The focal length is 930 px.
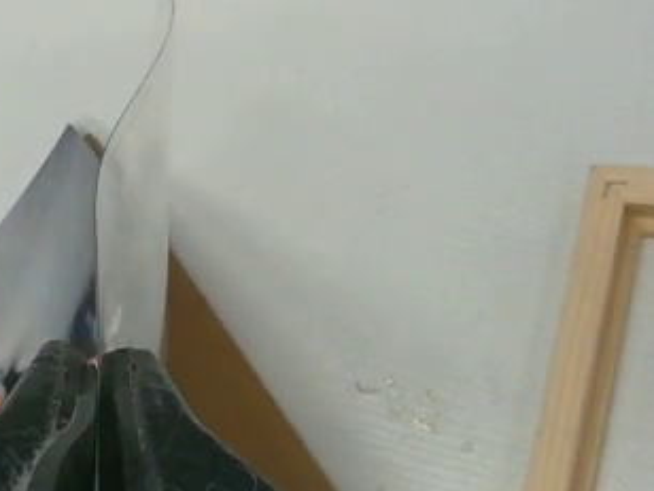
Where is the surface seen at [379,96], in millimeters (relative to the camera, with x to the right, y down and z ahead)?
(22, -71, 455)

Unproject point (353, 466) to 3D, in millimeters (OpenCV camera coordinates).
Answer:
(9, 91, 392)

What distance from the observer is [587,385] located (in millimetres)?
362

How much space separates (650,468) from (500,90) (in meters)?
0.171

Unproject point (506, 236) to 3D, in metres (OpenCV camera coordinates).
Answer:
(0.071, -0.004, 0.410)

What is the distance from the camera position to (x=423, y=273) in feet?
1.362

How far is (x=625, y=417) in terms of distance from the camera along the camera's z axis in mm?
372

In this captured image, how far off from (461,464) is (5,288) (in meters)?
0.251

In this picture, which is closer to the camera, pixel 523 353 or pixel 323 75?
pixel 523 353

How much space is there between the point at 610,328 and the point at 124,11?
0.314 m

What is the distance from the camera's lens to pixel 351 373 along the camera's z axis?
40.8 centimetres

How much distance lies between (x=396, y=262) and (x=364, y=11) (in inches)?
5.33

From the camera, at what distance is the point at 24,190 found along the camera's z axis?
1.641 feet

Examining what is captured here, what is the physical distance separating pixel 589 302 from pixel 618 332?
0.020m

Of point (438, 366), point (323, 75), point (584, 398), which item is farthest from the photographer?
point (323, 75)

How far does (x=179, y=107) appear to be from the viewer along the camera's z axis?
1.604ft

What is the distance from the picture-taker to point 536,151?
0.421 m

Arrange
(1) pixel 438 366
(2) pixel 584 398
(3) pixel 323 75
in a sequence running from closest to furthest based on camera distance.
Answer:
(2) pixel 584 398, (1) pixel 438 366, (3) pixel 323 75

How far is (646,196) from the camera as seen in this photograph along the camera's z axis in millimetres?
382

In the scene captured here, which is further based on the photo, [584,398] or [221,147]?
[221,147]

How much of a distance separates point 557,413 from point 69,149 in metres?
0.285

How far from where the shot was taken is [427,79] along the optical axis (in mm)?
450
